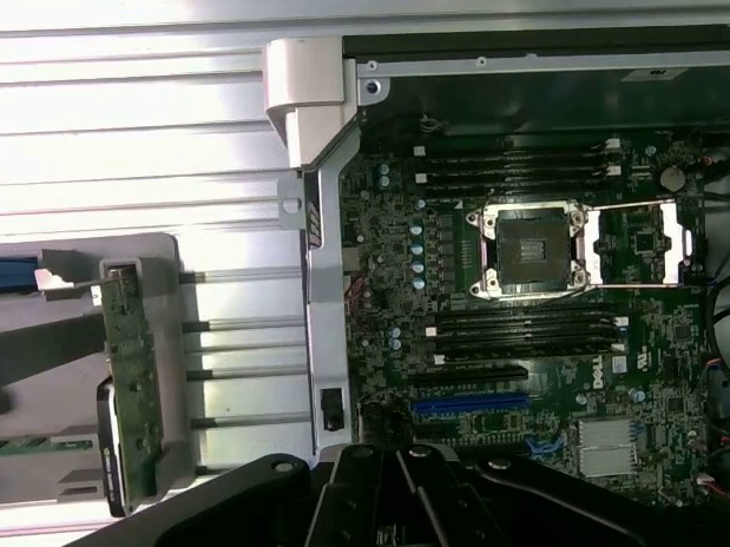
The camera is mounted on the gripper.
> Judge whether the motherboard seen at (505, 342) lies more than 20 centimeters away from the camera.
Yes
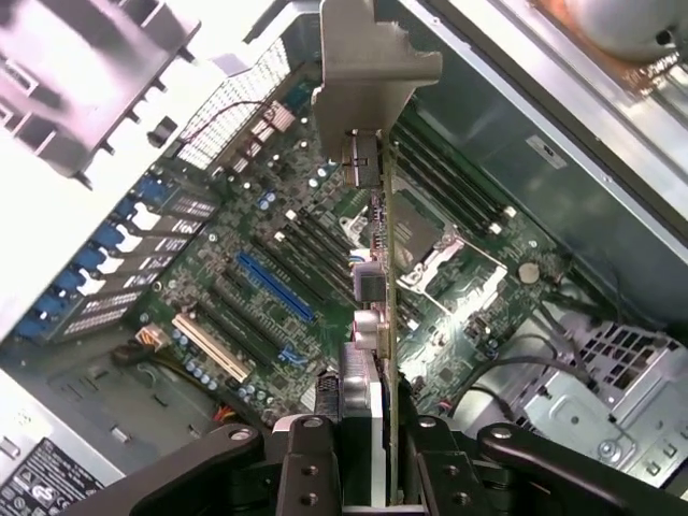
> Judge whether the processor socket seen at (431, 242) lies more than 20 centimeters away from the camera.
Yes
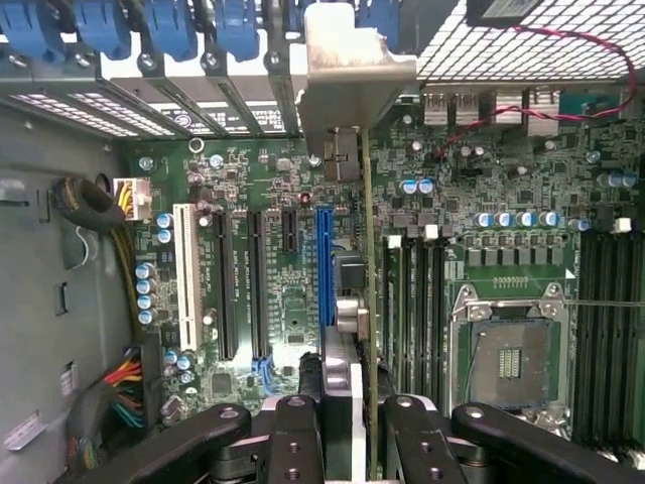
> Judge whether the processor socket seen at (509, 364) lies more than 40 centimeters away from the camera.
No
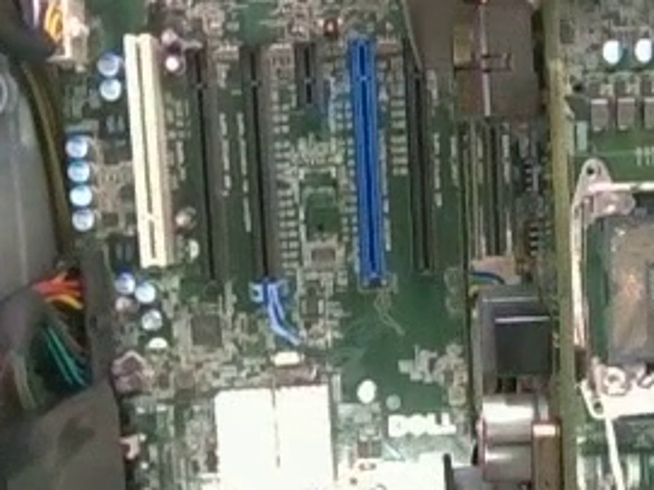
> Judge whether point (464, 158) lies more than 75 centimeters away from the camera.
No
